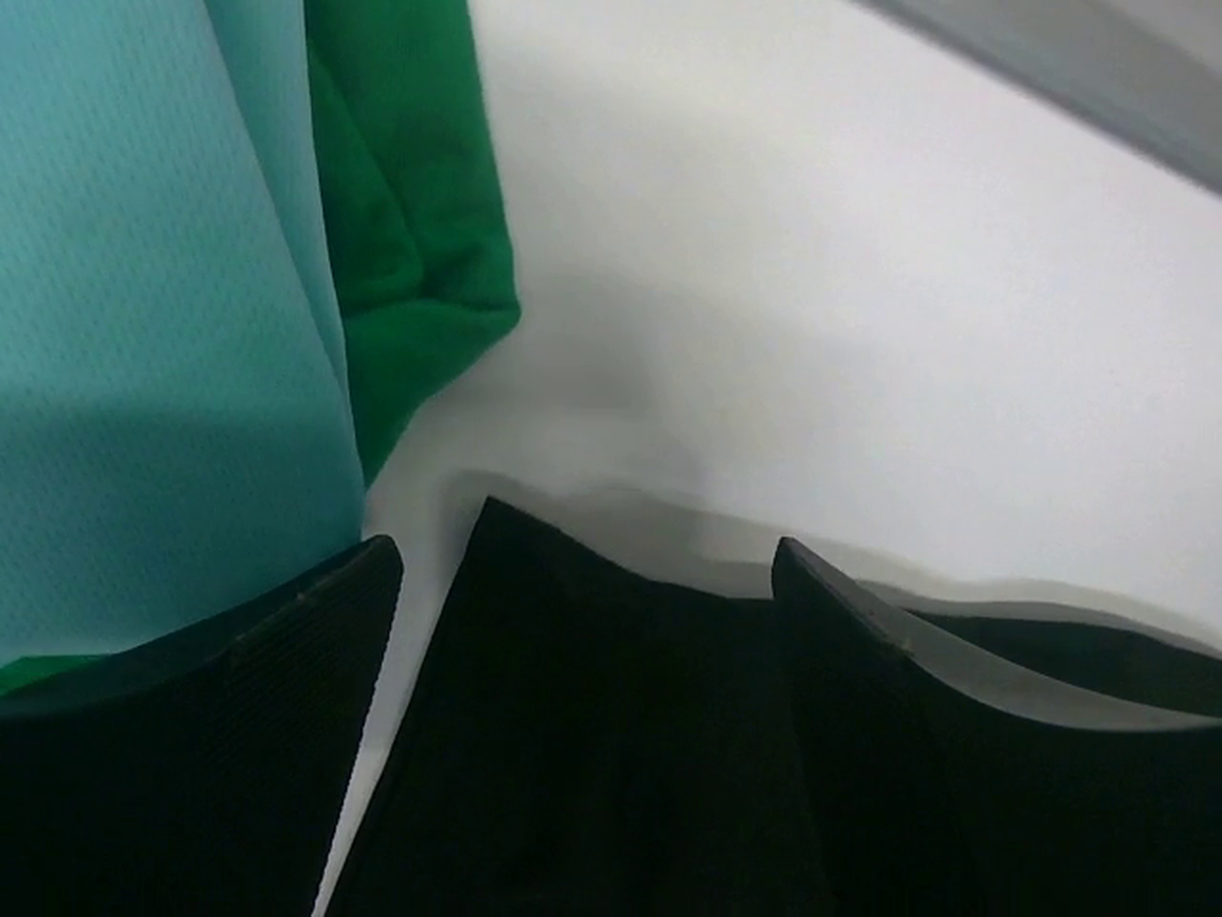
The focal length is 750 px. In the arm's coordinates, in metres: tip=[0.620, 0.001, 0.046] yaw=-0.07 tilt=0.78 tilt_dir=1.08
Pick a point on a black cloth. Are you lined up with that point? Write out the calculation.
Black cloth: at (625, 744)
Where the gripper would land if lowered vertically: (547, 521)
Error right in the picture ≈ 0.020 m
Error up in the picture ≈ -0.060 m
Picture right, in the arm's axes = (cos(yaw), sin(yaw)) = (cos(-0.07), sin(-0.07)) = (0.998, -0.070)
Picture up, in the arm's axes = (-sin(yaw), cos(yaw)) = (0.070, 0.998)
Move = error right × picture right + error up × picture up = 0.020 × (0.998, -0.070) + (-0.060) × (0.070, 0.998) = (0.016, -0.061) m
New position = tip + move = (0.620, 0.001) + (0.016, -0.061) = (0.636, -0.060) m
Length of the move = √(0.016² + (-0.061)²) = 0.063 m
Lined up (within 0.02 m)? 0.063 ≥ 0.02, so no
